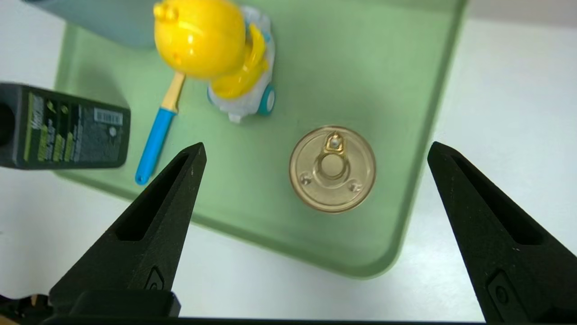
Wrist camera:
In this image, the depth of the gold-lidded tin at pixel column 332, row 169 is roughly 8.8 inches.
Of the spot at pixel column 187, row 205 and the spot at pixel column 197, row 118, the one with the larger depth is the spot at pixel column 197, row 118.
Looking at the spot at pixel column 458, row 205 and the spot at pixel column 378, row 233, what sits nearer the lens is the spot at pixel column 458, row 205.
